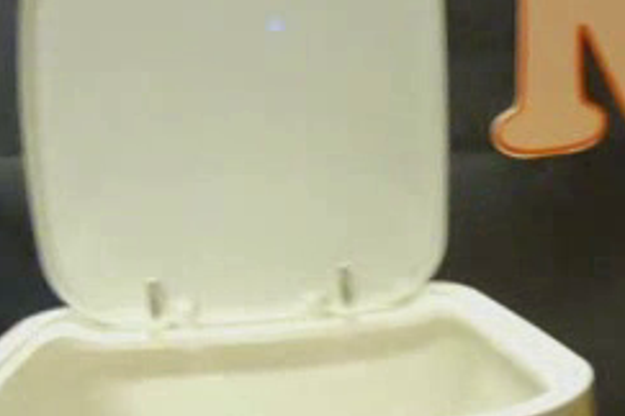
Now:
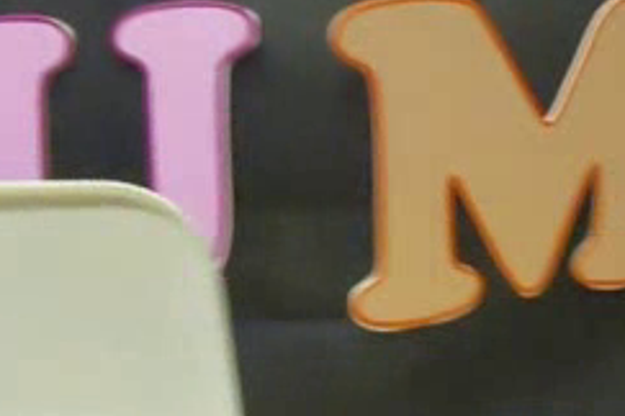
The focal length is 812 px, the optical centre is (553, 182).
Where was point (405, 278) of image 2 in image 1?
[540, 110]
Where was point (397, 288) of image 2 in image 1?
[533, 119]
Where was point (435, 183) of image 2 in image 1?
[568, 30]
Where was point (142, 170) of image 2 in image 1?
hidden
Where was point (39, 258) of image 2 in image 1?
out of view
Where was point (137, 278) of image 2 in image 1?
out of view
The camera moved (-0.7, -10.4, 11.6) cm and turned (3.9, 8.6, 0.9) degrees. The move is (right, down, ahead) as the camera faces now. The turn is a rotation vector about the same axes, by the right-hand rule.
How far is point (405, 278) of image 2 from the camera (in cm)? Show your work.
In image 1: (540, 110)
Lens distortion: too large to triangulate
Estimated depth ~ 64.5 cm
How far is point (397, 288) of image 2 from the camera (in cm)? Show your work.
In image 1: (533, 119)
Lens distortion: too large to triangulate
Estimated depth ~ 64.3 cm
